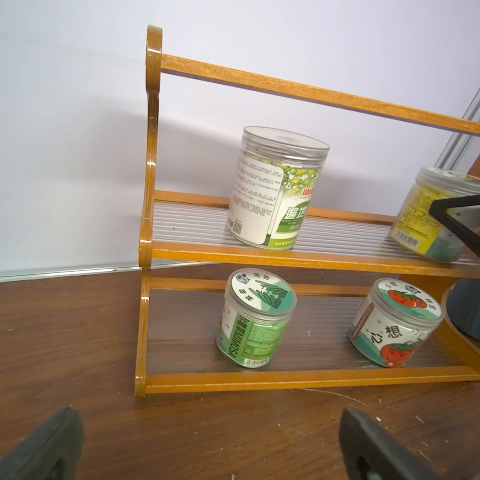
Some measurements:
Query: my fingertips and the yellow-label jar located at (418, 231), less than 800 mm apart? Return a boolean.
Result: True
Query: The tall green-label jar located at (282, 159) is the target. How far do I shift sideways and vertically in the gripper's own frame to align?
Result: Right: 68 mm, up: 53 mm
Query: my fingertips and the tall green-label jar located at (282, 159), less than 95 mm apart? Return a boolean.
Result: False
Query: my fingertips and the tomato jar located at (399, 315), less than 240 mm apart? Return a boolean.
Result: False
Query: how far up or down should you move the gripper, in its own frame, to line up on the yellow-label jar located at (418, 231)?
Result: Down: 33 mm
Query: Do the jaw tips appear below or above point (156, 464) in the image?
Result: Above
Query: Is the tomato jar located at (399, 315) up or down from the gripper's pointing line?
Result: Down
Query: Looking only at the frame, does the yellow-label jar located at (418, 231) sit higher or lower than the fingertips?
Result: Higher
